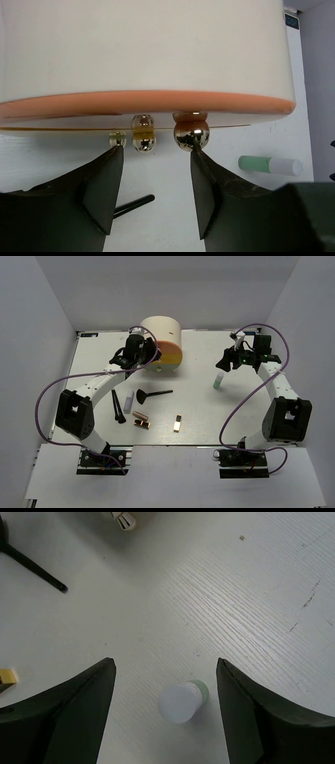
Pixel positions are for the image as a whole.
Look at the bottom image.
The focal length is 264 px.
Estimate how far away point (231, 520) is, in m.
0.336
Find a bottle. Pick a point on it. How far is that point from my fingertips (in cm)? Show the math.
Where the fingertips would meet: at (165, 665), depth ~ 14.9 cm
Bottle: at (183, 701), depth ~ 20.0 cm
Ahead = object depth - fingertip depth = 20.0 - 14.9 = 5.1 cm
Right of the fingertips ~ 1.2 cm
Down from the fingertips ~ 3.3 cm
Total distance = sqrt(ahead**2 + right**2 + down**2) = sqrt(5.1**2 + 1.2**2 + 3.3**2) = 6.2 cm
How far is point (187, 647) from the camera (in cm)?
32.4
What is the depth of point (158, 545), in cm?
35.2
